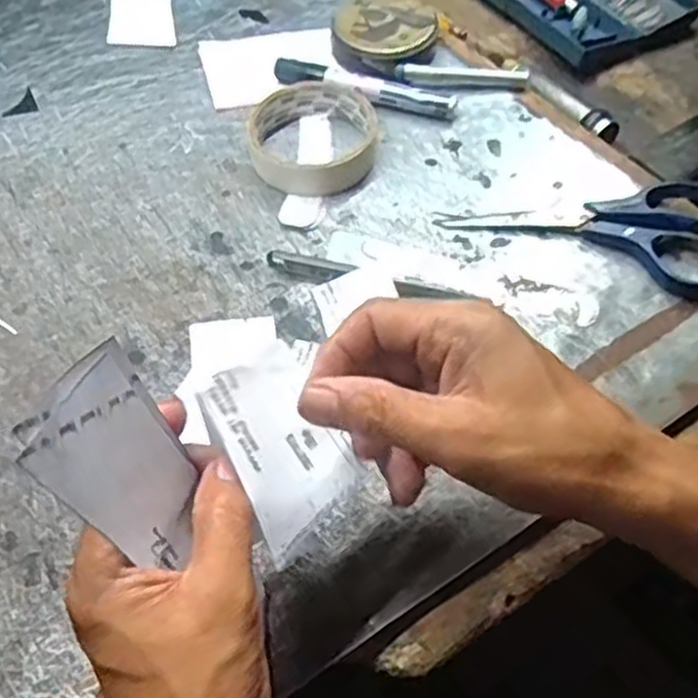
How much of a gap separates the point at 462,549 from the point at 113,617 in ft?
0.543

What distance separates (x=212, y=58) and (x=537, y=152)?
24.6 centimetres

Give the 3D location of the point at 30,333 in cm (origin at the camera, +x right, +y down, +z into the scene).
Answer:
(-18.0, -0.9, 43.4)

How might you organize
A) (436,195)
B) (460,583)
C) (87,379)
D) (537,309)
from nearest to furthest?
(87,379)
(460,583)
(537,309)
(436,195)

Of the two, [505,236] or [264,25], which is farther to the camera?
[264,25]

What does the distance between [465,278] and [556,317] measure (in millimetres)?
57

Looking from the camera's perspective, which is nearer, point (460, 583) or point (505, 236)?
point (460, 583)

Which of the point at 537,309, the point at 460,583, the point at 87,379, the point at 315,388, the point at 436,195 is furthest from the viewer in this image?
the point at 436,195

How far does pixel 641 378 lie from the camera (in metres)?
0.408

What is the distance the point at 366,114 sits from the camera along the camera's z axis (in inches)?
20.46

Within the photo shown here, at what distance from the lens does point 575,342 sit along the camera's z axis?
42.5cm

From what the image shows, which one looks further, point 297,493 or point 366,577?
point 366,577

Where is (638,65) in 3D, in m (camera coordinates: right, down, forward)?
(0.227, -0.223, 0.617)

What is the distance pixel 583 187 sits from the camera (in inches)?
19.21

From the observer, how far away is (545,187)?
0.495m

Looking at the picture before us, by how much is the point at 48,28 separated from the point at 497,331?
0.490 meters

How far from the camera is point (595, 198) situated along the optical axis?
477 mm

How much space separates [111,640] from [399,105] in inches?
15.83

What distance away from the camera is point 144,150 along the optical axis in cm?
52.2

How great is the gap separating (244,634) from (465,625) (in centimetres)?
12.7

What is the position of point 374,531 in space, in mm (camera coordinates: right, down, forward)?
(12, 87, 366)

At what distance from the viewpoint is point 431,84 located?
552 millimetres

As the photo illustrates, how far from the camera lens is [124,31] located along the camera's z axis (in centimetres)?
59.6
